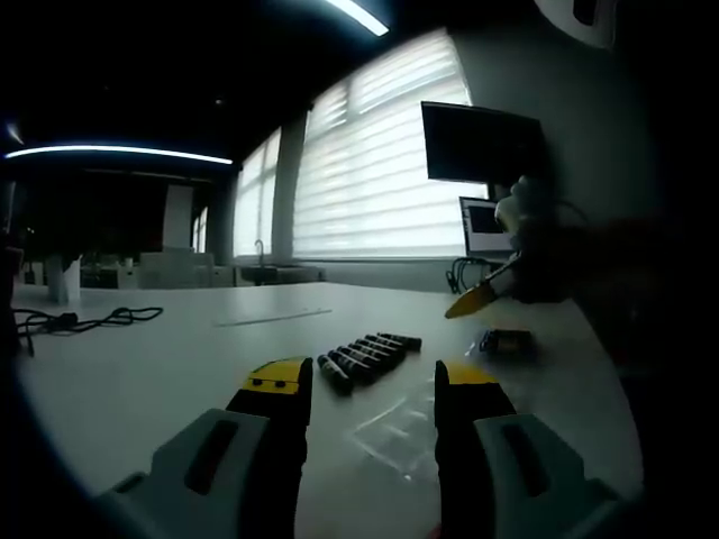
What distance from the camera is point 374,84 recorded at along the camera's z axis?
1.76m

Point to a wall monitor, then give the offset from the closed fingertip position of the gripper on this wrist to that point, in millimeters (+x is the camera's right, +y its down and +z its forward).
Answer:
(483, 140), offset (524, -568, 722)

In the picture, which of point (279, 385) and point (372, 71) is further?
point (372, 71)

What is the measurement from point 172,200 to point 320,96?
386.7 centimetres

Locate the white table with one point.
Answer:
[169,371]

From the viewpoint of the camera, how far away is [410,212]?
149.8 centimetres

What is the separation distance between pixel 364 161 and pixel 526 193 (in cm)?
172.1

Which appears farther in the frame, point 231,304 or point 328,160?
point 328,160

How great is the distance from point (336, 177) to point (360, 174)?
0.28m

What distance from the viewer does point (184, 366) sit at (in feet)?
0.65

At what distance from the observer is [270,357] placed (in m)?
0.27

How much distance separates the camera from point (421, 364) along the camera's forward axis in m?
0.26

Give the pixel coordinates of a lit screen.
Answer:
(485, 222)

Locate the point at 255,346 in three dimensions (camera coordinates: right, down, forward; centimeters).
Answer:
(-15.4, 12.3, 30.0)

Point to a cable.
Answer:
[79,323]

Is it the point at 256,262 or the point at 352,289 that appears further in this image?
the point at 256,262

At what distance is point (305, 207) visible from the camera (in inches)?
89.73

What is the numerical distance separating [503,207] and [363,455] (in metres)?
0.29

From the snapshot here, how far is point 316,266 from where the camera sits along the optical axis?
1980 millimetres

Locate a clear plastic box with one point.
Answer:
[399, 432]

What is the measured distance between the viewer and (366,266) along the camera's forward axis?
1.70m

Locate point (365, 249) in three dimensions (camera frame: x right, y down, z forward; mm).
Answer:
(16, -76, 1726)
